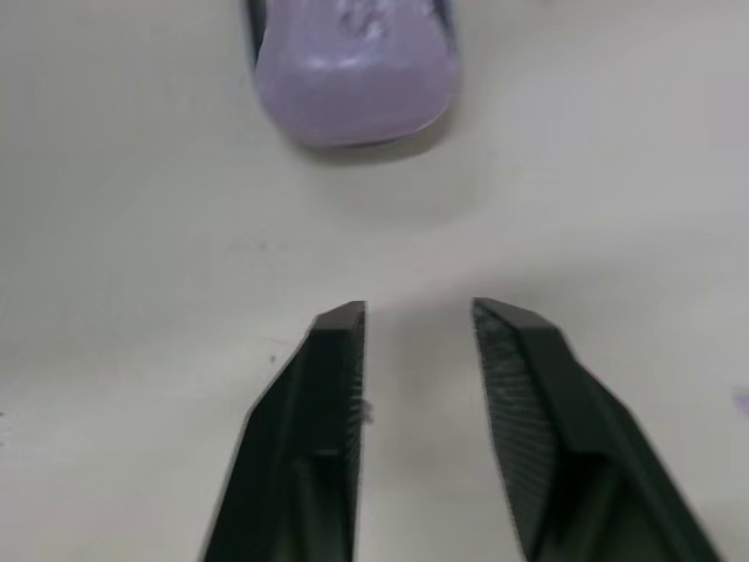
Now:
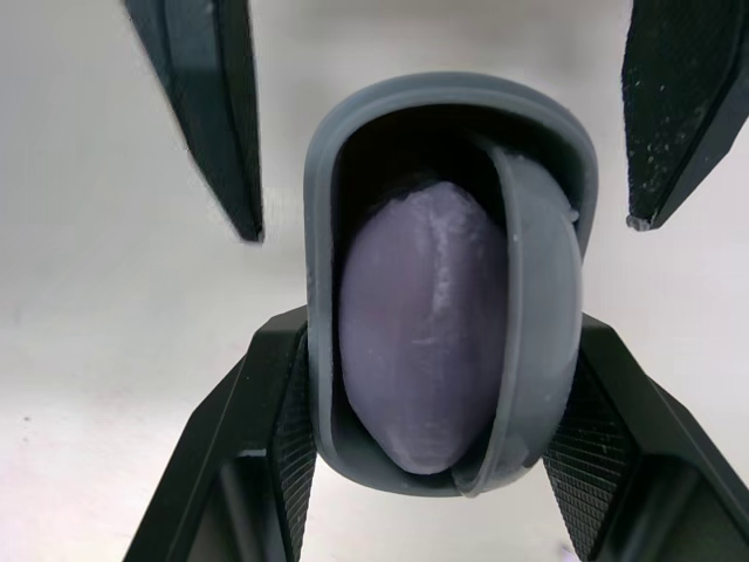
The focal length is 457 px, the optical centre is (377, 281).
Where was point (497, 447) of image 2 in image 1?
moved
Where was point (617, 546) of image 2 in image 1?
on the gripper
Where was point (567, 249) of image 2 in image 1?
moved
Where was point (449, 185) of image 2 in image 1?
out of view
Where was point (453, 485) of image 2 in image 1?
on the gripper
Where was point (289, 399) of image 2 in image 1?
on the gripper
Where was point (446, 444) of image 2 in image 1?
moved
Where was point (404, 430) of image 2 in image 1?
moved
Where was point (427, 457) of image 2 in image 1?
moved
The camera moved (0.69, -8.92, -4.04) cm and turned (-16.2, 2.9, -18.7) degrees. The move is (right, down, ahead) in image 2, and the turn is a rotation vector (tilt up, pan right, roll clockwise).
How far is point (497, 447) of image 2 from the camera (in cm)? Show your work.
Match in image 1: it moved, so can't triangulate
Estimated depth ≈ 6.1 cm
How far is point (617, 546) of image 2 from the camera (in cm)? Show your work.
Match in image 1: it moves with the camera, so can't triangulate
Estimated depth ≈ 6.1 cm
